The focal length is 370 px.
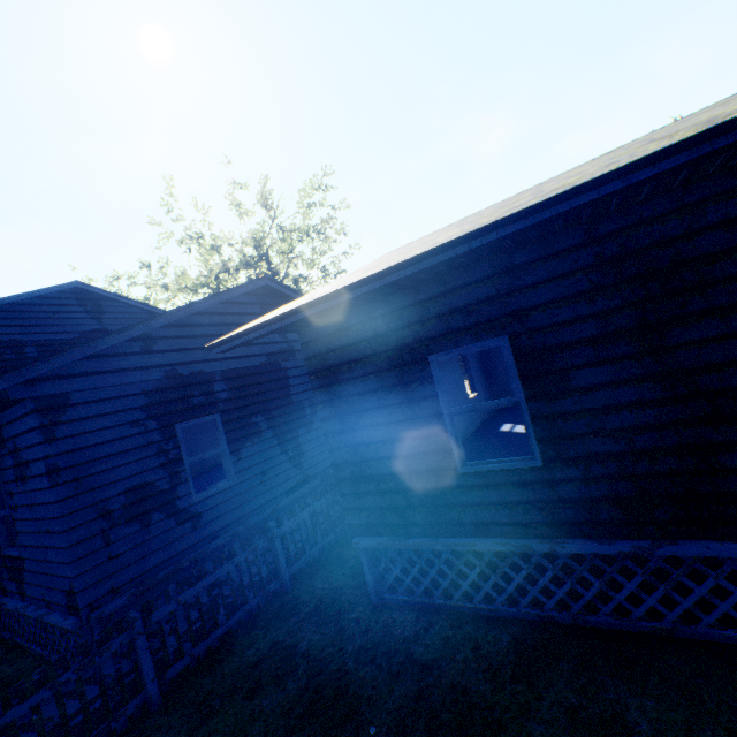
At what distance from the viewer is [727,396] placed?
345 centimetres

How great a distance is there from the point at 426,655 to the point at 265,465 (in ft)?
18.3

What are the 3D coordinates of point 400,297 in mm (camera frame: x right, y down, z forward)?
(430, -962, 5008)

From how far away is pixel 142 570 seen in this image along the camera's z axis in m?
6.30

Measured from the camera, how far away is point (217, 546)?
24.2ft

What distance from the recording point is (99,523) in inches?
235

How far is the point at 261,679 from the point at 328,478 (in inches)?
237

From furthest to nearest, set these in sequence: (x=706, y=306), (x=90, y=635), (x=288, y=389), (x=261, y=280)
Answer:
(x=288, y=389) > (x=261, y=280) > (x=90, y=635) > (x=706, y=306)

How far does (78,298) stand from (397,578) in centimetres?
1678

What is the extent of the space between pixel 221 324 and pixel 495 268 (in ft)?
22.1

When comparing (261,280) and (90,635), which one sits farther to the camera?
(261,280)

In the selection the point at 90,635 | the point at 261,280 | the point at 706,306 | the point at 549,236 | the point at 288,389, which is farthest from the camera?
the point at 288,389

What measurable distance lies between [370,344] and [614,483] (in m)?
3.35

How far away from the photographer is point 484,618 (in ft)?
16.1

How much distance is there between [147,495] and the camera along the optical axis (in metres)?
6.64

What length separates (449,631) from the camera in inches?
191

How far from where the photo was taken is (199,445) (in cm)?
1828

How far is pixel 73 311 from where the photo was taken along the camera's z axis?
15.1 meters

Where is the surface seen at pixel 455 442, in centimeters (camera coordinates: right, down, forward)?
(115, 98, 487)

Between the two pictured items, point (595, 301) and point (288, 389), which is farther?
point (288, 389)

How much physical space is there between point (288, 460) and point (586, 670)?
7.27 metres

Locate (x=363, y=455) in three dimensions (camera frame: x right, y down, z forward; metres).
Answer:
(-0.08, 1.33, 5.62)

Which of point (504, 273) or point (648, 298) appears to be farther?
point (504, 273)
